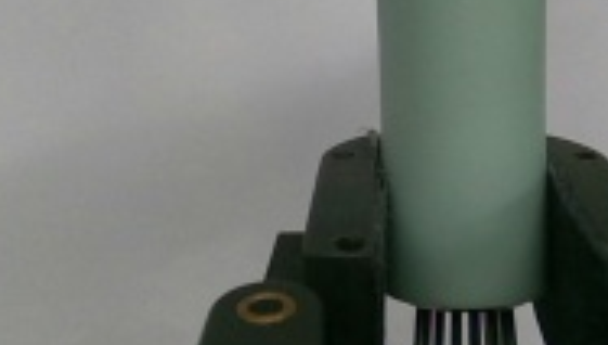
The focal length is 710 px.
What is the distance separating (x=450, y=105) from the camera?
0.084 m

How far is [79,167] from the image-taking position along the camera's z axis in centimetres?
19.3

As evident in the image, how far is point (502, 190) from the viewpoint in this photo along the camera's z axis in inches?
3.35

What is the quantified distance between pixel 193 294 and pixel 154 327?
12 mm

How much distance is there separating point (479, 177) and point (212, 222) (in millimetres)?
115

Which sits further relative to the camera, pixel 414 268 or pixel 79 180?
pixel 79 180

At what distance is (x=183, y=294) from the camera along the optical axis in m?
0.182

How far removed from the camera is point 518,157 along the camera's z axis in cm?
8.5

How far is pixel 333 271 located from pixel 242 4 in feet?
0.506

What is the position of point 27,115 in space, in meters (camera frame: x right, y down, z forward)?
(-0.073, -0.015, 0.198)

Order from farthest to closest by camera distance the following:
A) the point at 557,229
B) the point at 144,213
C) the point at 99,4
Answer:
the point at 99,4
the point at 144,213
the point at 557,229

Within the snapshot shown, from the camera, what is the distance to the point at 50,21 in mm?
210

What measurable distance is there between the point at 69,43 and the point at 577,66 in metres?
0.152

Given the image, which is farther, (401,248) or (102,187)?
(102,187)

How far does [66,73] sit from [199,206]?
5.4 centimetres

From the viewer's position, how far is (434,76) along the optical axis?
84 millimetres

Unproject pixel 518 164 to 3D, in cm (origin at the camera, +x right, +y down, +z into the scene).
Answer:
(2.7, -0.1, 8.5)

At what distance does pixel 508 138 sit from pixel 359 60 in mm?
130

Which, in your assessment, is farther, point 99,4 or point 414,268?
point 99,4

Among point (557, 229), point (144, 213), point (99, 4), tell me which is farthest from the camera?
point (99, 4)

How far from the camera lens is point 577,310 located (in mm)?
80

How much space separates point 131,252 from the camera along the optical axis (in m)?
0.186

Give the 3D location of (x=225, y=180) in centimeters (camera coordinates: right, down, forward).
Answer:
(-2.0, 0.2, 19.4)
